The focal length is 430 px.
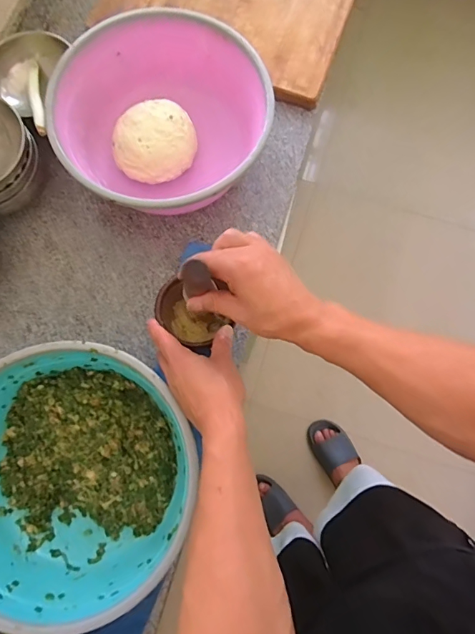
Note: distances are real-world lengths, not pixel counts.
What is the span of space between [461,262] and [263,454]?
932 mm

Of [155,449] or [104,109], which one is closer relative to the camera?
[155,449]

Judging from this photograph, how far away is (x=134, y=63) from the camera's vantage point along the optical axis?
63.7 centimetres

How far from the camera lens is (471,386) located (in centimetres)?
35.1

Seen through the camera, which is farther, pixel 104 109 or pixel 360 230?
pixel 360 230

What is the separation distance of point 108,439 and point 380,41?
6.127 ft

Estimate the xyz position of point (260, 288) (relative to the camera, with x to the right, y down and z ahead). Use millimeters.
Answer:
(21, -26, 401)

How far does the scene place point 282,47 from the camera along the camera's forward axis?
694 mm

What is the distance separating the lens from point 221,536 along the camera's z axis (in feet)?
1.124

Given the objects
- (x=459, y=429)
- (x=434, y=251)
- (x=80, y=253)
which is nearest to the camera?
(x=459, y=429)

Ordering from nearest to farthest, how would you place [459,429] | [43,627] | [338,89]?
[459,429]
[43,627]
[338,89]

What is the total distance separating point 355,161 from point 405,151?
0.187 metres

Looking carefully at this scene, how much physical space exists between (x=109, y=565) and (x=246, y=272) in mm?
404

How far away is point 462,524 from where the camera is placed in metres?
1.193

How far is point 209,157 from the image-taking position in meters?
0.668

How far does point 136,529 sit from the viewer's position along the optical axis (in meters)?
0.543

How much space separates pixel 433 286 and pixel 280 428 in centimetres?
73.8

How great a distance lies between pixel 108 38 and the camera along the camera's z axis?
2.010 feet

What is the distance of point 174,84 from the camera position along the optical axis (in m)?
0.658

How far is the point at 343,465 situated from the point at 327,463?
0.083 meters

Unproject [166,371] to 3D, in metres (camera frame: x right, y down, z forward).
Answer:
(-0.080, 0.062, 0.488)

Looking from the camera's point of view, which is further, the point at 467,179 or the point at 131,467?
the point at 467,179

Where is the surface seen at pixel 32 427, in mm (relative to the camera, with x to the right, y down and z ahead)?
(-255, 137, 538)
